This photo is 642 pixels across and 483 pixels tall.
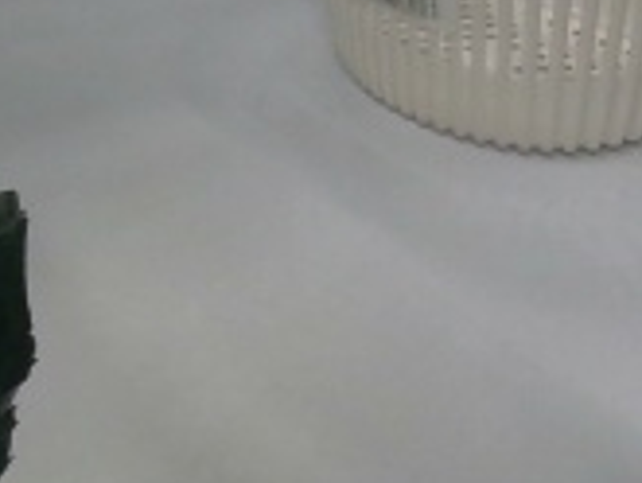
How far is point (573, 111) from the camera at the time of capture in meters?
0.267

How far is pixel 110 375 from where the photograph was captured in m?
0.230

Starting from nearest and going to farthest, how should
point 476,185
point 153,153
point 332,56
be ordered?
point 476,185 < point 153,153 < point 332,56

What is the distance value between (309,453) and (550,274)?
0.087 metres

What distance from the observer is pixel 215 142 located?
305 millimetres

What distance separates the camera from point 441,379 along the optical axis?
0.724 feet

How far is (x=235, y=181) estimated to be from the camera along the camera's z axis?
0.944 ft

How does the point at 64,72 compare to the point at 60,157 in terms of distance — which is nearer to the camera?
the point at 60,157

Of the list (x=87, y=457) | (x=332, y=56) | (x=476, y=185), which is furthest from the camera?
(x=332, y=56)

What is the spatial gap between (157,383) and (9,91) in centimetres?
17.7

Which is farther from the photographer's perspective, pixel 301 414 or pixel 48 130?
pixel 48 130

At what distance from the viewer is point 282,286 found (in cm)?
24.9

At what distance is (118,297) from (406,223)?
0.297ft

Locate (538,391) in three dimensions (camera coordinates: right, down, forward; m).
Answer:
(0.054, 0.037, 0.216)

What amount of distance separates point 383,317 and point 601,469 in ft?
0.224

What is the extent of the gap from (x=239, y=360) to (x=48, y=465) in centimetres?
5.5

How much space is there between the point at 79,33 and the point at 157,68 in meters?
0.056

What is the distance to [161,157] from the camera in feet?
0.990

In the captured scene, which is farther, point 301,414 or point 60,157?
point 60,157

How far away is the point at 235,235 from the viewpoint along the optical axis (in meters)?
0.267

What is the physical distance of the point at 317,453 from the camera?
0.208 meters

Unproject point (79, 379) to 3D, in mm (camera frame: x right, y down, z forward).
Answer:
(-66, 38, 231)

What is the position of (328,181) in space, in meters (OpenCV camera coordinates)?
(0.002, -0.020, 0.283)
